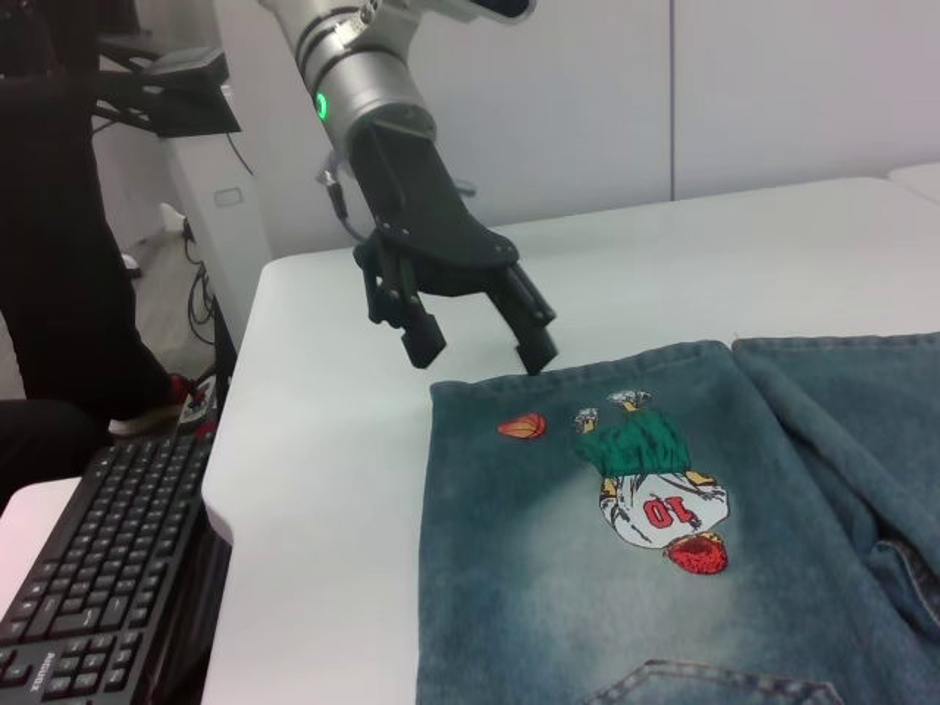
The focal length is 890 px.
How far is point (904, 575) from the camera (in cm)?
35.9
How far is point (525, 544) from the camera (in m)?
0.412
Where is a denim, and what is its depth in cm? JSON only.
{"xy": [699, 576], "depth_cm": 38.0}
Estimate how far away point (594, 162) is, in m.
0.821
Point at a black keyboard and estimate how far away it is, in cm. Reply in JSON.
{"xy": [82, 630], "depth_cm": 64.6}
